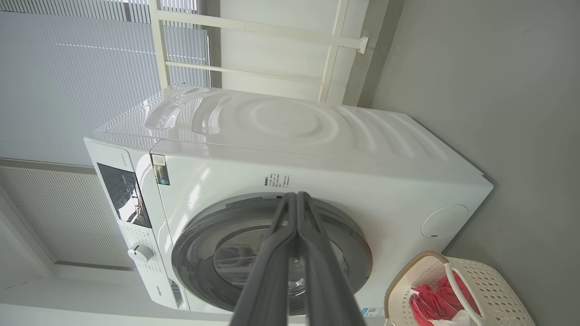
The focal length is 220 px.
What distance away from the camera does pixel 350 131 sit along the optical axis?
618mm

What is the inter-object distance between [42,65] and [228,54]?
3.630 ft

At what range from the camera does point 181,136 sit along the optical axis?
0.459 m

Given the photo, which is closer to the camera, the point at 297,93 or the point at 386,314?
the point at 386,314

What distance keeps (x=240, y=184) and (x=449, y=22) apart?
759 mm

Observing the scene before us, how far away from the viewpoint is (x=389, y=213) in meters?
0.478

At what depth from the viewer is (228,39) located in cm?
109.1

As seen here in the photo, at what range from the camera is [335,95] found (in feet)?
4.299

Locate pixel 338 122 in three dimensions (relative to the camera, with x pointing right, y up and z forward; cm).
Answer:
(14.6, 17.4, 65.7)

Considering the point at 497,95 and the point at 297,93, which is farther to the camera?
the point at 297,93

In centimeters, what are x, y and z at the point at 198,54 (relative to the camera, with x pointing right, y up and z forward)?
(-47.8, 67.1, 116.2)

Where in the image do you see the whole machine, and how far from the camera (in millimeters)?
[290, 149], 477 millimeters

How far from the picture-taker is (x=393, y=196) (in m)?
0.453

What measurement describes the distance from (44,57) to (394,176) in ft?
6.163

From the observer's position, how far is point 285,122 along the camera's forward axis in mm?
594

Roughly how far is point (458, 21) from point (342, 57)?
0.684 m

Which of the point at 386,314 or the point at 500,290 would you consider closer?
the point at 500,290

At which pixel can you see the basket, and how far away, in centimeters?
[490,280], 40.3 centimeters

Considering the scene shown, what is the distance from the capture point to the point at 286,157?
1.467 ft
